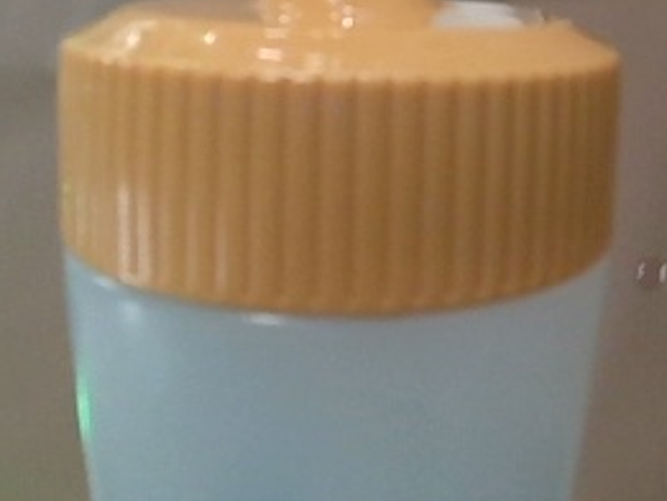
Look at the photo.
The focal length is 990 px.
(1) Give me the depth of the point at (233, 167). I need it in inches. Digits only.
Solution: 2.8
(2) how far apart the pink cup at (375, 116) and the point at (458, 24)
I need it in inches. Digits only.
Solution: no pink cup visible
